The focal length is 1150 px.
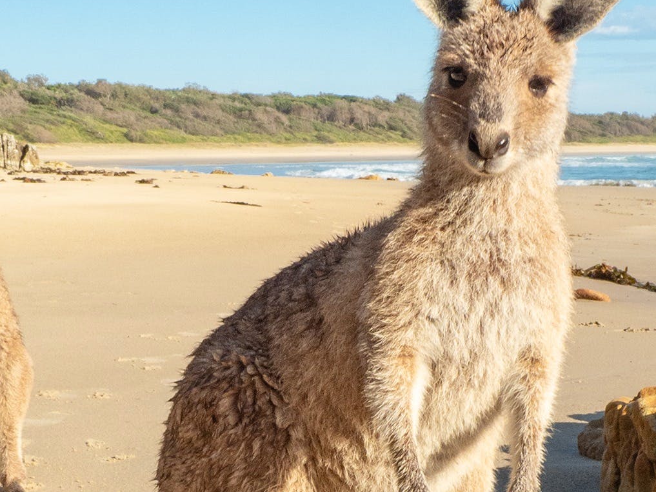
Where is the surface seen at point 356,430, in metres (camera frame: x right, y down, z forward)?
(0.06, 0.42, 2.60)

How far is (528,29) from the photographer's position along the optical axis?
2.77 meters

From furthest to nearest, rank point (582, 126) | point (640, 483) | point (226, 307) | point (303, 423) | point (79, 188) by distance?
point (582, 126)
point (79, 188)
point (226, 307)
point (640, 483)
point (303, 423)

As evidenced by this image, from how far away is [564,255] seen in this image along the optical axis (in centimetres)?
276

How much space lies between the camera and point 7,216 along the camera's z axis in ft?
45.1

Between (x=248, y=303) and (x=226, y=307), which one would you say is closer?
(x=248, y=303)

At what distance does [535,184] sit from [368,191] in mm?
18482

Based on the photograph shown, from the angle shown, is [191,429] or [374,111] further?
[374,111]

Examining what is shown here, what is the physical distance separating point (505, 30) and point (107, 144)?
42609 millimetres

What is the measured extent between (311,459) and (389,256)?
50 centimetres

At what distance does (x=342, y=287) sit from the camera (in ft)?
8.93

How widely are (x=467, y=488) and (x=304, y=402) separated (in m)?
0.49

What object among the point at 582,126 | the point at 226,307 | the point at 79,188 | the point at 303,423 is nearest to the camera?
the point at 303,423

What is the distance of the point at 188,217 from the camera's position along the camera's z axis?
14.9m

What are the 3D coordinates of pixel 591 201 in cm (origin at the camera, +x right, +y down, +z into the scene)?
(506, -84, 2224)

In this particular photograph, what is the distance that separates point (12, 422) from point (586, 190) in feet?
73.6

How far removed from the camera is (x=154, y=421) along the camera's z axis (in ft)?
18.6

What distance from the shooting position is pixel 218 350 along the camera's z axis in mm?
2766

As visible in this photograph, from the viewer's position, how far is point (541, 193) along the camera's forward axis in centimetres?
278

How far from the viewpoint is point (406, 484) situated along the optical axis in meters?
2.52

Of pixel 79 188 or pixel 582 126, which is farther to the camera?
pixel 582 126

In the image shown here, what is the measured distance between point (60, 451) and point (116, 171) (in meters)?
18.1

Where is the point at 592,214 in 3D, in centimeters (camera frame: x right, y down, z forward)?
(438, -51, 1913)
